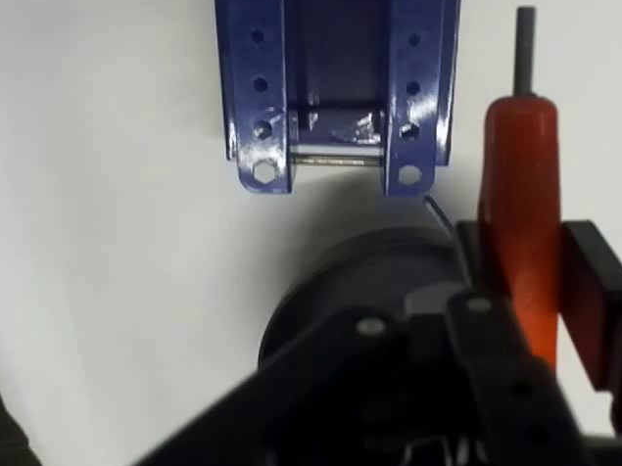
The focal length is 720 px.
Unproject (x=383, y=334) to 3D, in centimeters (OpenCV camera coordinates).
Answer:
(1.2, 1.6, 11.6)

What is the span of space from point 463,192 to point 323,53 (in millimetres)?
123

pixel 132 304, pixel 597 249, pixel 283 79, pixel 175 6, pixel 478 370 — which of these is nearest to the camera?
pixel 478 370

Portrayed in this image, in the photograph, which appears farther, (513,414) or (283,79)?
(283,79)

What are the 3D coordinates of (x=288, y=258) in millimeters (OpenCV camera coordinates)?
(-13, 17, 467)

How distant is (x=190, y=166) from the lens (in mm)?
454

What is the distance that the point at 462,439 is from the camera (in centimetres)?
10.2

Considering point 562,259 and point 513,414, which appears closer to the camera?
point 513,414

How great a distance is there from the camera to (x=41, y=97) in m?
0.452

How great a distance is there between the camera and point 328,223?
0.455 meters

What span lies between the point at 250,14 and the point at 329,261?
0.155 meters

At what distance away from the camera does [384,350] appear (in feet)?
0.370

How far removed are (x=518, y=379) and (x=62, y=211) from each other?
424mm

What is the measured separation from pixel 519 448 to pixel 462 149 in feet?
1.180

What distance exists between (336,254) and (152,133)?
0.130 metres

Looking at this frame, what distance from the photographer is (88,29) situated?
43.4cm

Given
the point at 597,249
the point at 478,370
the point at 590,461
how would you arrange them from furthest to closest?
the point at 597,249, the point at 478,370, the point at 590,461

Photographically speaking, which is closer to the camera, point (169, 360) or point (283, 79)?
point (283, 79)

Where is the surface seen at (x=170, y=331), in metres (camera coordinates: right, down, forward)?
(-0.091, 0.066, 0.497)

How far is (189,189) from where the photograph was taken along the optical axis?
1.507 feet

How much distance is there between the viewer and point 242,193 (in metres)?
0.456

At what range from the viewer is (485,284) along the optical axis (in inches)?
5.51

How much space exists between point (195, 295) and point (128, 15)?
17.4 centimetres
